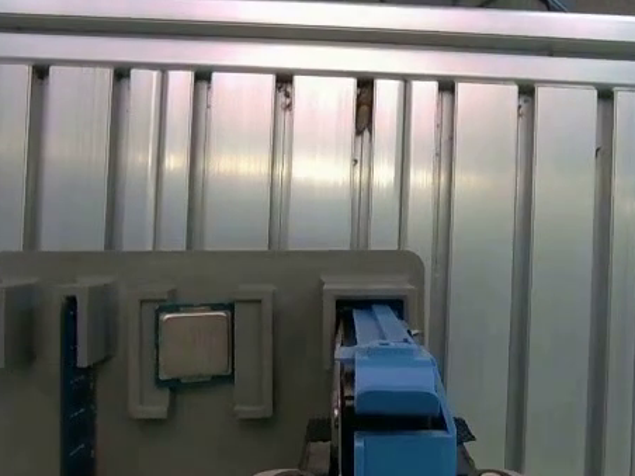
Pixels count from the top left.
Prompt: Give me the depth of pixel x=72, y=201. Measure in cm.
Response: approximately 28 centimetres

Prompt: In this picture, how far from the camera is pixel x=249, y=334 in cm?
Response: approximately 26 centimetres

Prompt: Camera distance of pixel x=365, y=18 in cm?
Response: approximately 27 centimetres

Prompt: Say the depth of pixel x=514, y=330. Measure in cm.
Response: approximately 27 centimetres

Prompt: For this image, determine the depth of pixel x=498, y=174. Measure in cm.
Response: approximately 27 centimetres

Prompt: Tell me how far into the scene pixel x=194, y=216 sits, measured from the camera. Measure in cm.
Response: approximately 28 centimetres

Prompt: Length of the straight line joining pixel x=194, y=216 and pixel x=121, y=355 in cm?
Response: approximately 7 centimetres

